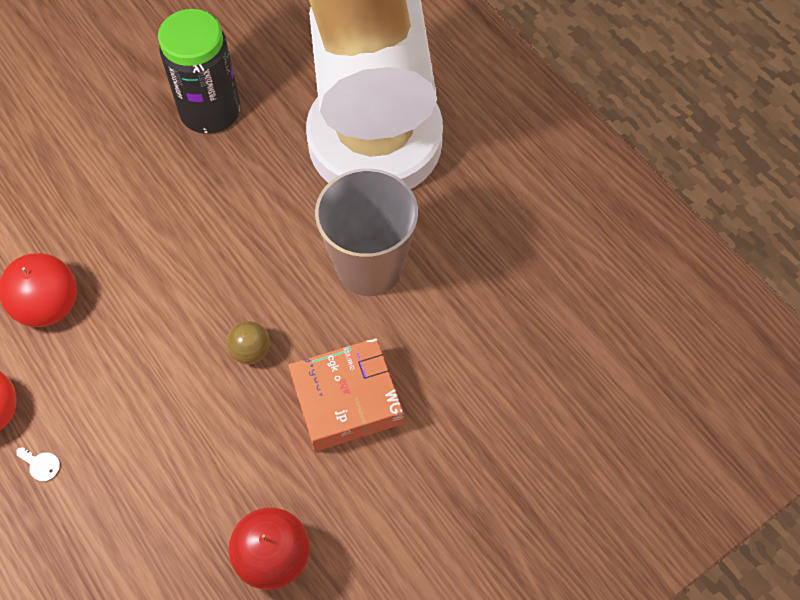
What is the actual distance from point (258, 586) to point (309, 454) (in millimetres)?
133

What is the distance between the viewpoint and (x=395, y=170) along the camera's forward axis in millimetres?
1042

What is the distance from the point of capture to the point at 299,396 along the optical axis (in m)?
0.940

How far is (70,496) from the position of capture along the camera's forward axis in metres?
0.932

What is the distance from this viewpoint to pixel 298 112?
1.116 meters

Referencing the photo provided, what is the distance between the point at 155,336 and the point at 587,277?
1.370ft

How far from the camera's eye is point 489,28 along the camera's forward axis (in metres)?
1.166

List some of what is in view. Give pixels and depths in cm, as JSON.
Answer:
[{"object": "box", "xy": [346, 394], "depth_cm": 94.1}, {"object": "ball", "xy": [248, 342], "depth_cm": 95.6}]

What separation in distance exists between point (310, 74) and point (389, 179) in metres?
0.238

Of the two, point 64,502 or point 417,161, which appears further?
point 417,161

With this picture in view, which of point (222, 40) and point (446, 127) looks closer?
point (222, 40)

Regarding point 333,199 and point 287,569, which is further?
point 333,199

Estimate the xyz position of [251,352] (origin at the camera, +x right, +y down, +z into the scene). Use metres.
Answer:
(-0.134, 0.047, 0.958)

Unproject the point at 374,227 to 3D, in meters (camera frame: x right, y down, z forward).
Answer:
(-0.025, -0.070, 1.027)

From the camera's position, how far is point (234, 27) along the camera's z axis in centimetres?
116.7

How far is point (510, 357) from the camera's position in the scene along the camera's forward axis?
99.0 centimetres

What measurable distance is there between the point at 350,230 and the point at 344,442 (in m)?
0.207

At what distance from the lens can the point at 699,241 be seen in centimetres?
104.6
